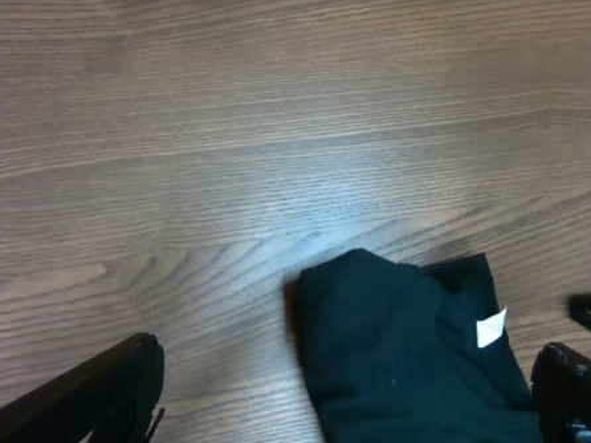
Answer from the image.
What lateral and vertical jog brings the TCP onto the line toward the dark fabric near (404, 382)? No need to be exact. Tell me briefly.

42 millimeters to the right and 196 millimeters down.

how far ahead of the gripper tips is the dark fabric near (404, 382) along its axis
No need to be exact. Tell me briefly.

Close to 167 millimeters.

